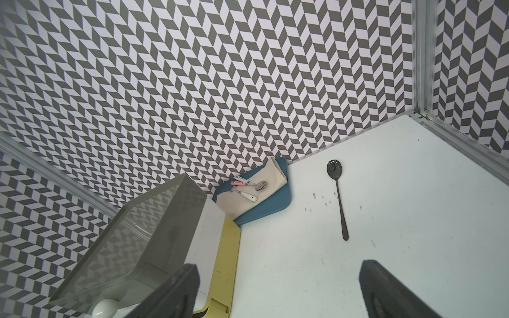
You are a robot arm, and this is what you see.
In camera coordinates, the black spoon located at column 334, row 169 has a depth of 46.6 cm.
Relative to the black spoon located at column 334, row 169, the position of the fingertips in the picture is lower.
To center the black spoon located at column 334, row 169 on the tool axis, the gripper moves 16.9 cm right and 12.9 cm down.
